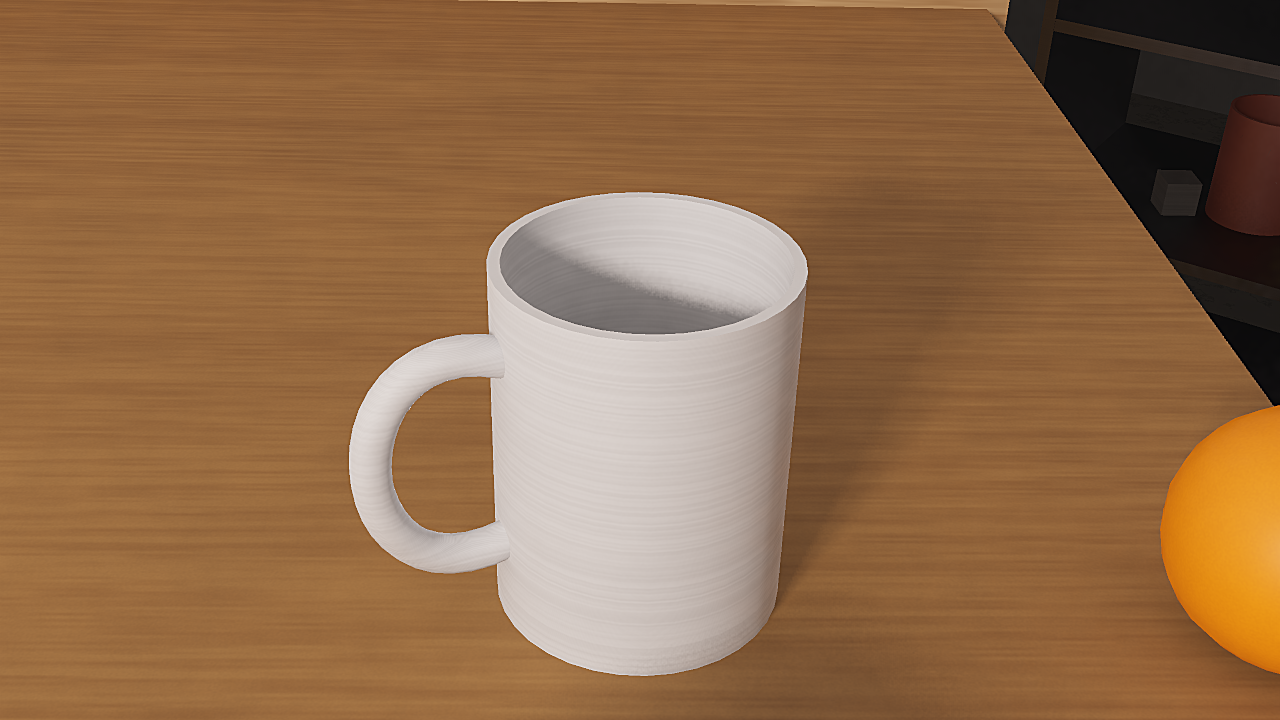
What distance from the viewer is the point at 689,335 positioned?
313 millimetres

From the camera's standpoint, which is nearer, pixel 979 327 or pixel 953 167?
pixel 979 327

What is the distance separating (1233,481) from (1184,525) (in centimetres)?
1.7

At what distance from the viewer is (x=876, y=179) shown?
0.620m

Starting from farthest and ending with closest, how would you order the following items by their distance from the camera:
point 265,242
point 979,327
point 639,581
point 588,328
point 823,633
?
1. point 265,242
2. point 979,327
3. point 823,633
4. point 639,581
5. point 588,328

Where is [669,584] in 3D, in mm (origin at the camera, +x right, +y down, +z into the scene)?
(7, 54, 346)

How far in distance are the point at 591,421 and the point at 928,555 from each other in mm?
128

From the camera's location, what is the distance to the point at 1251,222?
135.3 cm

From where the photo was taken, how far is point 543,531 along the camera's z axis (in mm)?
347

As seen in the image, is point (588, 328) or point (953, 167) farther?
point (953, 167)

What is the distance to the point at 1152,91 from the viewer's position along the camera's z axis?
3.295 metres

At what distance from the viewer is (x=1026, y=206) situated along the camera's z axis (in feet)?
1.970

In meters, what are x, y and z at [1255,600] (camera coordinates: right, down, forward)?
(0.144, 0.056, 0.339)

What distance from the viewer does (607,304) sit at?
1.269 feet

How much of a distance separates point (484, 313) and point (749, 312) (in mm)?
162

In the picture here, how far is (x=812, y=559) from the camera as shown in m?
0.401

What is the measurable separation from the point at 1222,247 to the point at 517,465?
45.10 inches
